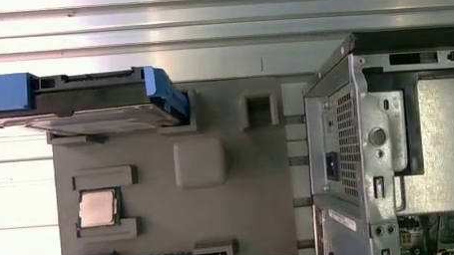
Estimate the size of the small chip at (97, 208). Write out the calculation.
Real size ≈ 3.4 cm
Endpoints: (79, 210), (117, 207)
Size in the image = √((117 − 79)² + (210 − 207)²) = 38 px
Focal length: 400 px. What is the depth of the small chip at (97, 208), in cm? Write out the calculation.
Distance from the camera = focal length × real size / size in the image = 400 × 3.4 / 38 = 35.8 cm
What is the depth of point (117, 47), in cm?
38.0
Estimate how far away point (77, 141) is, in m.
0.34
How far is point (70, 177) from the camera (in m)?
0.36
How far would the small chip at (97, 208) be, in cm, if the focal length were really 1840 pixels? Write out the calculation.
Distance from the camera = focal length × real size / size in the image = 1840 × 3.4 / 38 = 164.6 cm
